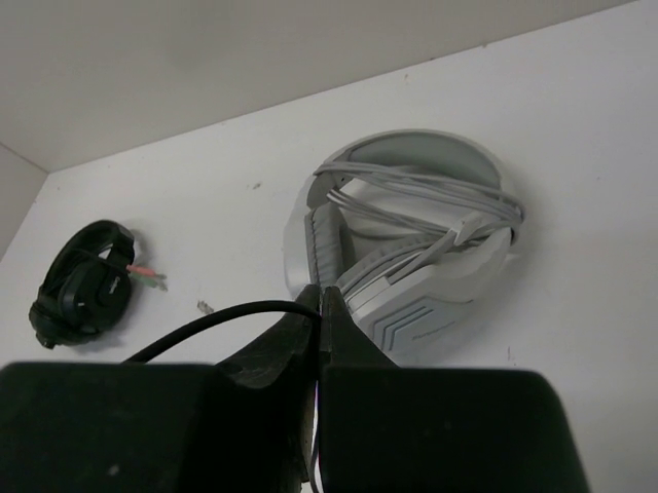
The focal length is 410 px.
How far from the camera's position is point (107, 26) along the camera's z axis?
495 millimetres

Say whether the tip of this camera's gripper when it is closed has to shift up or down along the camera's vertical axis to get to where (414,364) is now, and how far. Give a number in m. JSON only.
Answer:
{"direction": "down", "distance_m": 0.079}

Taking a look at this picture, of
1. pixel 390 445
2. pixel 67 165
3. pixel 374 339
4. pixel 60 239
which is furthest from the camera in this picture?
pixel 67 165

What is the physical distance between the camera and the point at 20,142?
2.425 feet

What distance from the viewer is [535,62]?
41.9 cm

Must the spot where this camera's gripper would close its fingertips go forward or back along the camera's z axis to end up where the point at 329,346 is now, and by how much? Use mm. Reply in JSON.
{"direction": "back", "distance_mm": 61}

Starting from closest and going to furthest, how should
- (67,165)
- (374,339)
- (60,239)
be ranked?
(374,339) → (60,239) → (67,165)

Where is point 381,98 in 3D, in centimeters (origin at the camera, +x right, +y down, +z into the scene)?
(5.4, -17.9, 49.4)

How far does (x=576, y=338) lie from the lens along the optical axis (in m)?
0.286

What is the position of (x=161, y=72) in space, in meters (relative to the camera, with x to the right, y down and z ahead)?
(-0.243, -0.237, 0.553)

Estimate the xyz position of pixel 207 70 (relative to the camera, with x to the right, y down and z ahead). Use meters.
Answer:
(-0.177, -0.235, 0.542)

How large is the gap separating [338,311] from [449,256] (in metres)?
0.174

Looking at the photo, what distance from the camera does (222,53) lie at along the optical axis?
51.5 cm

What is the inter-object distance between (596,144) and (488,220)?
150 mm

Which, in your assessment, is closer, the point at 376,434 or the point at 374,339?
the point at 376,434

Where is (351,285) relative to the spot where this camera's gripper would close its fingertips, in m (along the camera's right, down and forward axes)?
(0.015, 0.009, 0.120)

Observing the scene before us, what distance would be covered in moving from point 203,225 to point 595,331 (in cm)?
44.3

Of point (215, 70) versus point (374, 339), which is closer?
point (374, 339)

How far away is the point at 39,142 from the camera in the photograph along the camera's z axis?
0.732m

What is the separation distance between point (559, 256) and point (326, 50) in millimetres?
360

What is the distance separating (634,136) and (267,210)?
0.372 m

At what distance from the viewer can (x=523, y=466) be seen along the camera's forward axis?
29mm

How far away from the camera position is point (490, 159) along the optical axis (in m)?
0.334

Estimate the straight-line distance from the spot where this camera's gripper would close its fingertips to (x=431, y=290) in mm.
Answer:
131

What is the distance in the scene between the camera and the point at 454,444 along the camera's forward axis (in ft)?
0.097

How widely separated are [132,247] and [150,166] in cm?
18.5

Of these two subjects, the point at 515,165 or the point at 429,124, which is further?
the point at 429,124
